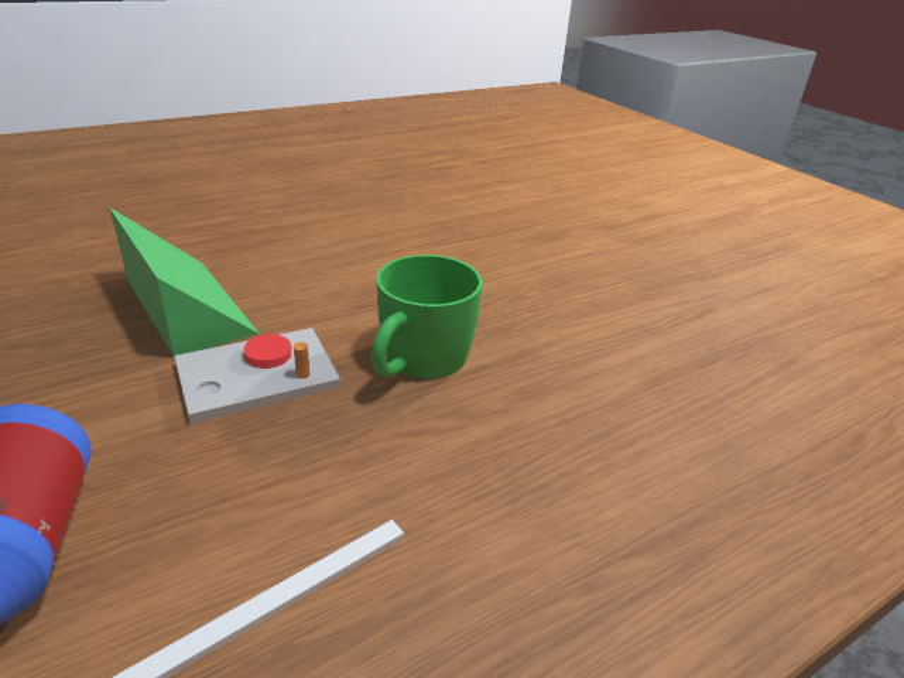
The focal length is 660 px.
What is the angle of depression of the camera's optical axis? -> 34°
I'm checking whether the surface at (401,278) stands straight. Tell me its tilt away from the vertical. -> 2°
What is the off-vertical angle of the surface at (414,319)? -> 2°
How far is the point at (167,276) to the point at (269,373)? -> 0.105 m
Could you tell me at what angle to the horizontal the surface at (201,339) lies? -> 90°
